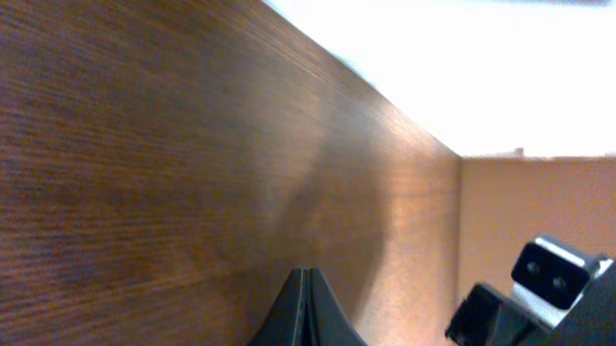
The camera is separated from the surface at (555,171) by 76 centimeters.
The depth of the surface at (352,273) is 28 centimeters.
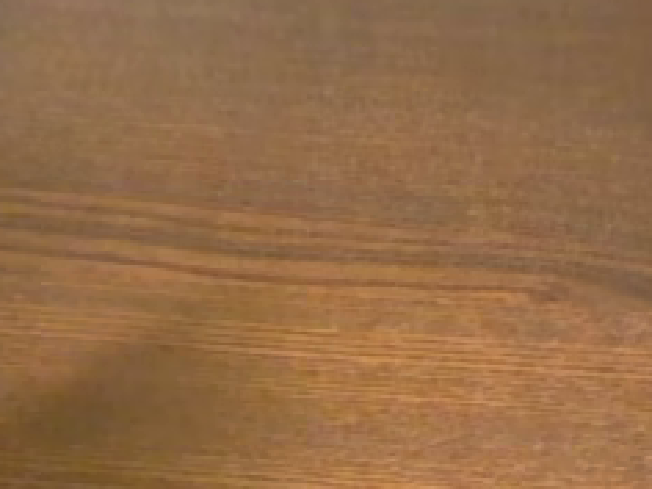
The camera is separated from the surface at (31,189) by 32 centimeters.
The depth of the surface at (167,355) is 28 centimeters.
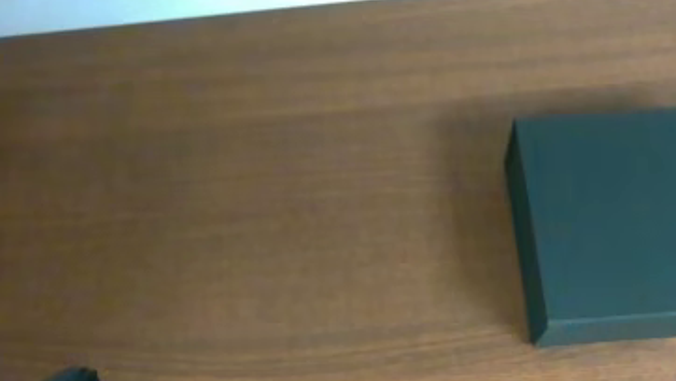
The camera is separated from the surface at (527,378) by 51 centimeters.
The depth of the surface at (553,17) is 66 centimeters.
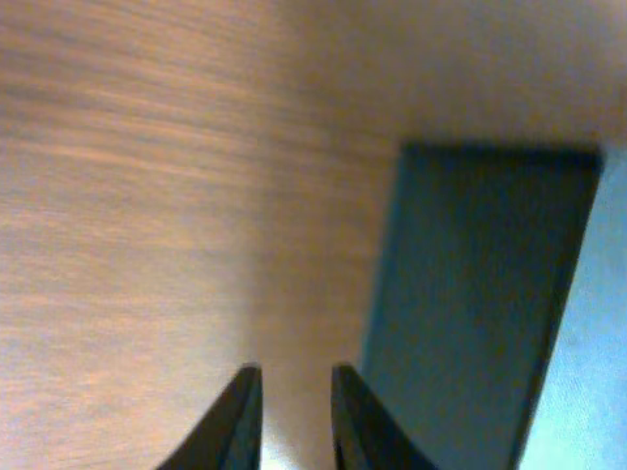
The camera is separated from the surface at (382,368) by 18 centimeters.
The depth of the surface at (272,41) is 15 centimeters.
